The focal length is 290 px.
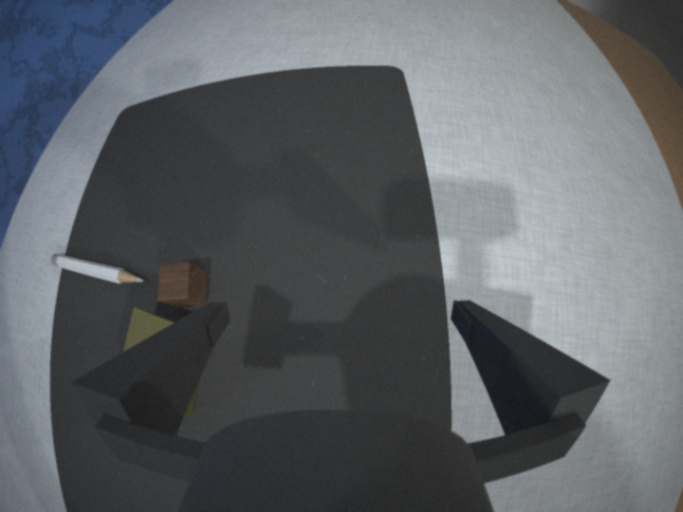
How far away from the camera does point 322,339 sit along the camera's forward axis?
0.516 ft

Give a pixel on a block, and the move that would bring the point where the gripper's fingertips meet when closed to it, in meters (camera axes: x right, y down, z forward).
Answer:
(182, 285), offset (-0.089, -0.008, 0.022)

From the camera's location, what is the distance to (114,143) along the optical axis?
0.734 feet

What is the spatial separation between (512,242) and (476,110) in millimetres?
124

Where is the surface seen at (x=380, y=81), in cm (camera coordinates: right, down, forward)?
(3.5, -15.5, 22.6)

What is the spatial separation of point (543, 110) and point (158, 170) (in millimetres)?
360

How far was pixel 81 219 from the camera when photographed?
195 mm

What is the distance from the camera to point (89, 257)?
0.181 meters

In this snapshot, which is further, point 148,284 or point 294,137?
point 294,137

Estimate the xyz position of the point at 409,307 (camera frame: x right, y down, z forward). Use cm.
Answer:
(3.8, 2.9, 16.1)

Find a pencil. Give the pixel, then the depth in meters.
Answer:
[94, 269], 0.166 meters

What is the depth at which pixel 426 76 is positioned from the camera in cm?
22.9

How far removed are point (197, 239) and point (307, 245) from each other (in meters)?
0.077

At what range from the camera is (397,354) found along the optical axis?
0.153 metres

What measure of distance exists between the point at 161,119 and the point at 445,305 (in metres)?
0.294

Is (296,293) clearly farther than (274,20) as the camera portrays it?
No

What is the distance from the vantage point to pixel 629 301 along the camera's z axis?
0.497 ft

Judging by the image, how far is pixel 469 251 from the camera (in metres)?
0.171

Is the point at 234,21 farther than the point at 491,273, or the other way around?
the point at 234,21
